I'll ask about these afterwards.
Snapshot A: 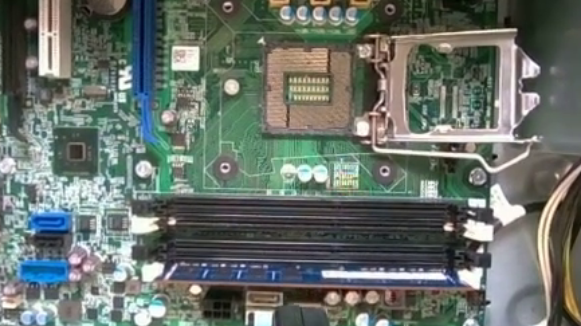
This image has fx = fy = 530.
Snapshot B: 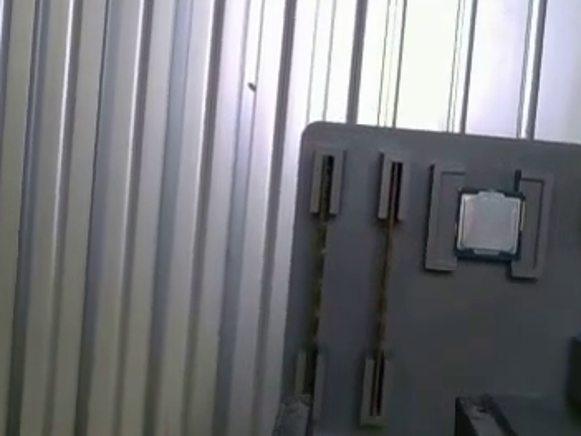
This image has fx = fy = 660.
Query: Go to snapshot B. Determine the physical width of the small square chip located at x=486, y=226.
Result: Looks like 3.3 cm.
